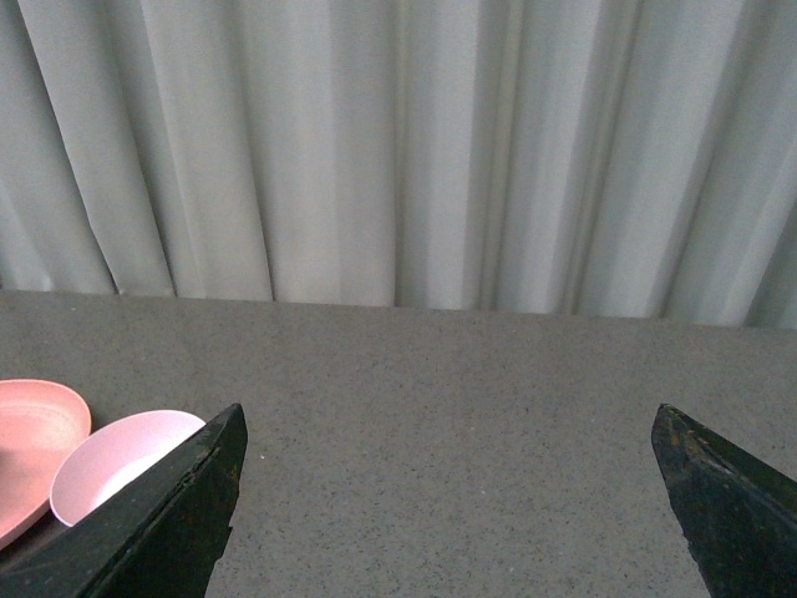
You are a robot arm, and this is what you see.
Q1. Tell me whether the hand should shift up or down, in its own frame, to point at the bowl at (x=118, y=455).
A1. Move down.

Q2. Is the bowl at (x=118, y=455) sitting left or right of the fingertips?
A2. The answer is left.

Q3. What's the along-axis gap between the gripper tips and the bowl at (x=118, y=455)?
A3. Still 0.231 meters.

